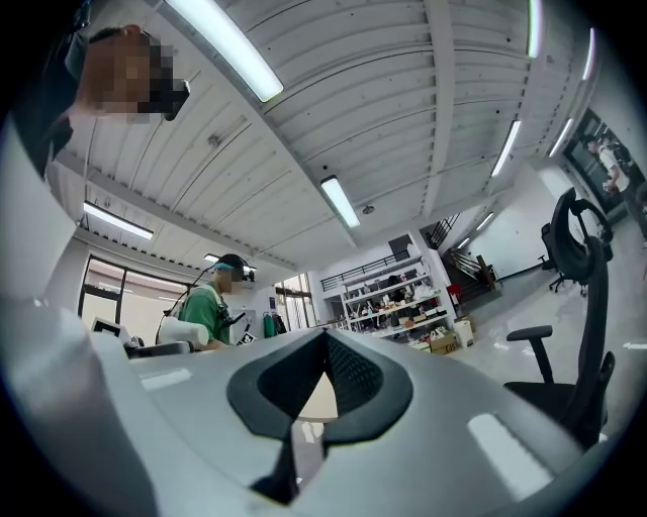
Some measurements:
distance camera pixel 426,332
263.8 cm.

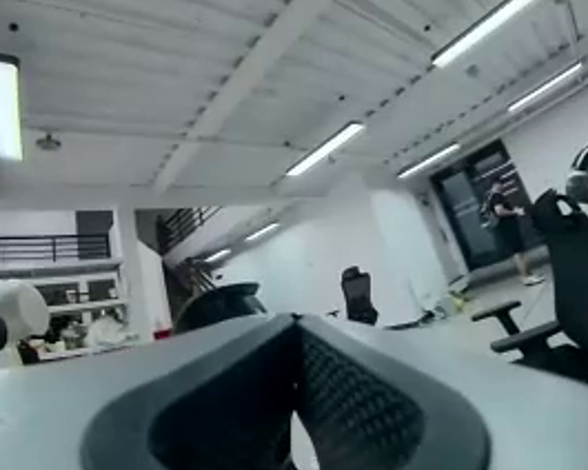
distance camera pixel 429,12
219.3 cm.

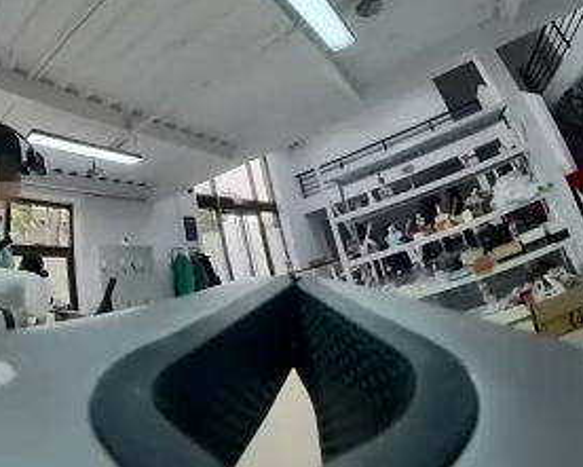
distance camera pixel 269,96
304.2 cm.

